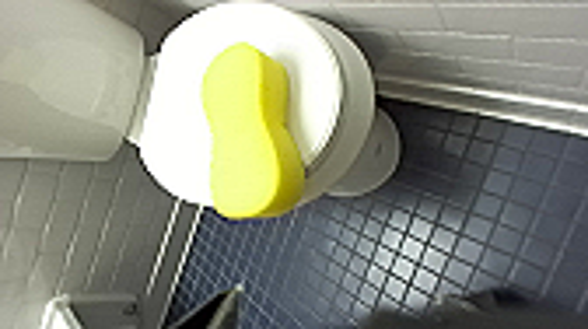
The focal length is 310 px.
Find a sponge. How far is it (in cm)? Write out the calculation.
Position in the image: (253, 131)
Opposite edges: (246, 42), (259, 213)
Size in pixels = √((259 − 246)² + (213 − 42)²) = 171 px
Real size ≈ 22.4 cm
Distance = focal length × real size / size in pixels = 310 × 22.4 / 171 = 40.6 cm
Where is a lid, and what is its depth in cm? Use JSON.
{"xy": [176, 113], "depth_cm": 60.4}
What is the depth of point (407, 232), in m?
0.731
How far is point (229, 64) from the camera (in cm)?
41.7
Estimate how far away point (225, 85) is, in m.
0.416
